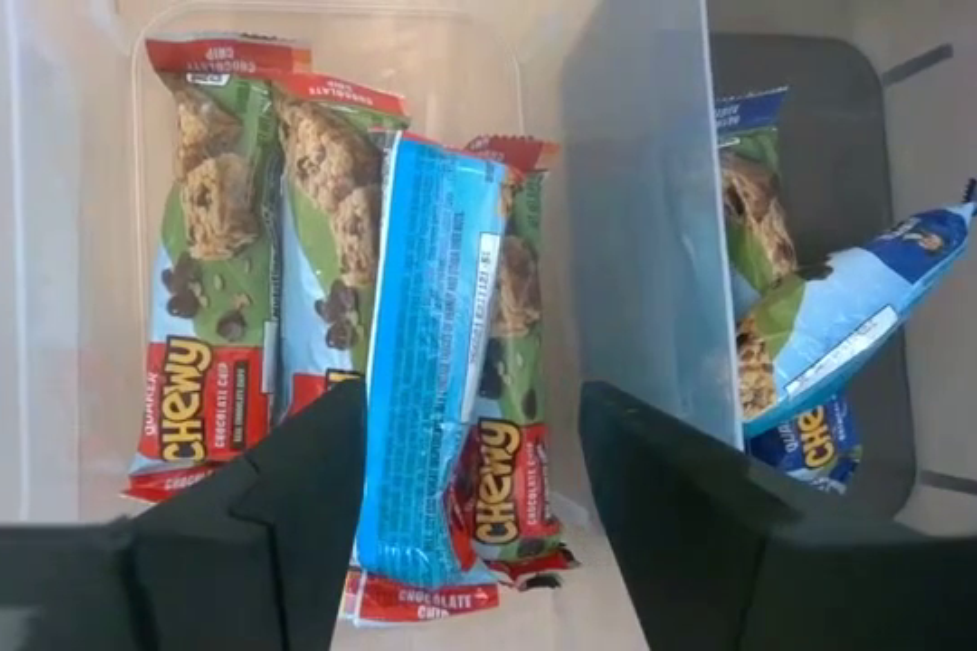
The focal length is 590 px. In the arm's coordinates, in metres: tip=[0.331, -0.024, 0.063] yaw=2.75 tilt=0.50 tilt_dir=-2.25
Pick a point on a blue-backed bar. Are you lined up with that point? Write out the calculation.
Blue-backed bar: at (427, 362)
Going straight down, the gripper lands at: (439, 419)
Error right in the picture ≈ -0.002 m
Error up in the picture ≈ 0.013 m
Picture right, in the arm's axes = (cos(yaw), sin(yaw)) = (cos(2.75), sin(2.75)) = (-0.924, 0.382)
Picture up, in the arm's axes = (-sin(yaw), cos(yaw)) = (-0.382, -0.924)
Move = error right · picture right + error up · picture up = -0.002 · (-0.924, 0.382) + 0.013 · (-0.382, -0.924) = (-0.003, -0.013) m
Goal = tip + move = (0.331, -0.024) + (-0.003, -0.013) = (0.328, -0.037) m
Distance to move = √((-0.003)² + (-0.013)²) = 0.013 m
Lined up (within 0.02 m)? 0.013 < 0.02, so yes
